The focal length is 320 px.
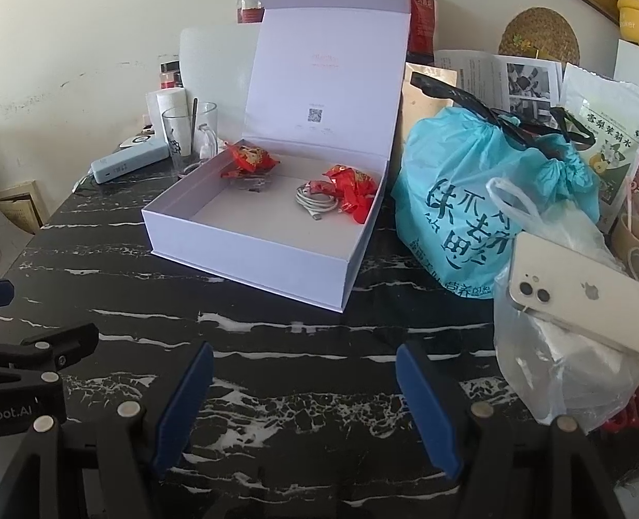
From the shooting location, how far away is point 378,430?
0.203 metres

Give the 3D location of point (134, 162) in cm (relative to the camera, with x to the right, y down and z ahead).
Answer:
(-33.5, -17.9, 49.2)

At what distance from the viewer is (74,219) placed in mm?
382

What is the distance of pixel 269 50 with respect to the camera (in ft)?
1.319

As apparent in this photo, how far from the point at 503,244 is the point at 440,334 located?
0.100 metres

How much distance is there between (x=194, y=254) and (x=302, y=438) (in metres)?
0.205

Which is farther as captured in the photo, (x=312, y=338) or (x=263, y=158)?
(x=263, y=158)

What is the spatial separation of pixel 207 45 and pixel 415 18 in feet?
1.279

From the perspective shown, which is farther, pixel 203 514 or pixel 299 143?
pixel 299 143

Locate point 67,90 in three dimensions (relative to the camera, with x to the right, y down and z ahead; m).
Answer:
(-0.660, -0.453, 0.557)

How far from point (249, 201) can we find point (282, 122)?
0.422ft

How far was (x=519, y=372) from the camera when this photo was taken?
0.191 metres

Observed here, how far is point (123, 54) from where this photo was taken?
53.5cm

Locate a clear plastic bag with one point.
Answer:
(560, 367)

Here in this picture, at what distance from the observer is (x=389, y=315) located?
0.936 ft

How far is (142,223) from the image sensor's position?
377 millimetres

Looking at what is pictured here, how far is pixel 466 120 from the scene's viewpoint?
255 millimetres

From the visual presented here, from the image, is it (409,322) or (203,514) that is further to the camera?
(409,322)
